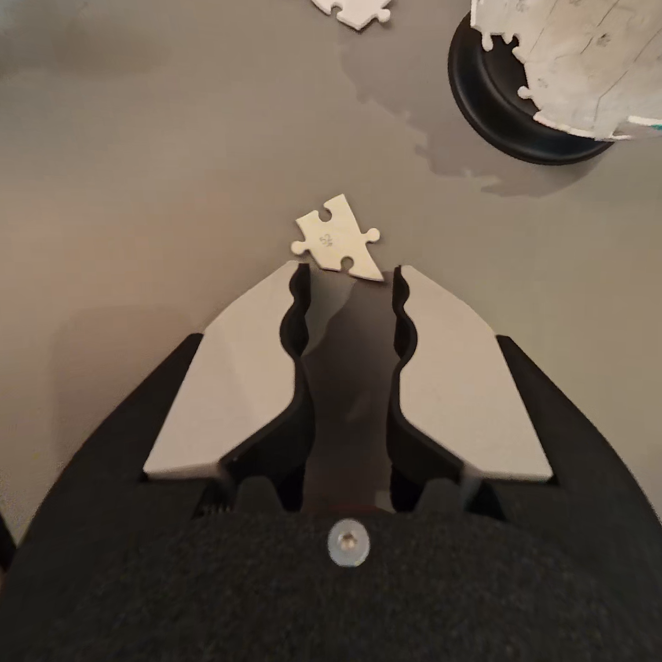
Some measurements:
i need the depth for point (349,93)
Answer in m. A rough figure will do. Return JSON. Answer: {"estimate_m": 0.15}
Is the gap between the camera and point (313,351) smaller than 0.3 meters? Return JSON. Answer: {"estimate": true}
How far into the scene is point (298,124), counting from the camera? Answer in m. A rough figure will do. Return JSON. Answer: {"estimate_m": 0.15}
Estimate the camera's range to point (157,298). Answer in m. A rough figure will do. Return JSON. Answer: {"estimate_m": 0.14}
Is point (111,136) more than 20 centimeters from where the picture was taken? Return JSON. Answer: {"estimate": false}
